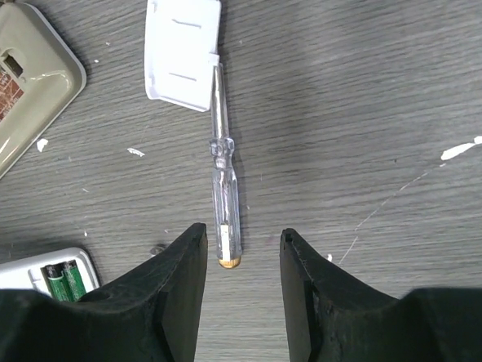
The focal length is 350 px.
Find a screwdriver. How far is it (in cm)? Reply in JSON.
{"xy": [224, 180], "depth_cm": 18.5}
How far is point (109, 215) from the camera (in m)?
0.223
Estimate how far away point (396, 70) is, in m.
0.152
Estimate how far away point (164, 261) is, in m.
0.102
